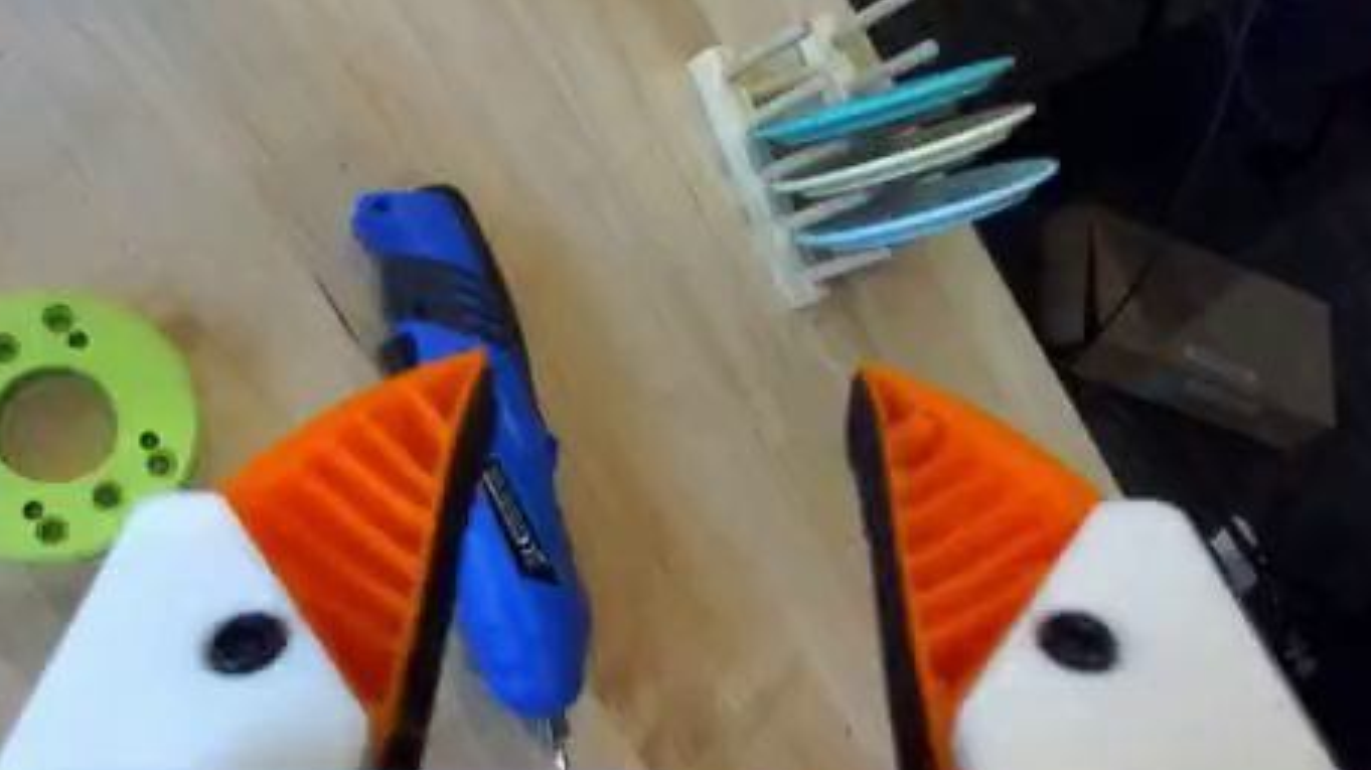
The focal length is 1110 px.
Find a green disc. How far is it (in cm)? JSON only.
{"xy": [37, 333], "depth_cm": 35.7}
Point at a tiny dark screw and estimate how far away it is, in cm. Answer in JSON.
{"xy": [252, 635], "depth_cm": 15.4}
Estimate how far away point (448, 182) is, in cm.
45.4
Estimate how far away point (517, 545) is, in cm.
39.4
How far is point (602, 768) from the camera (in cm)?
45.1
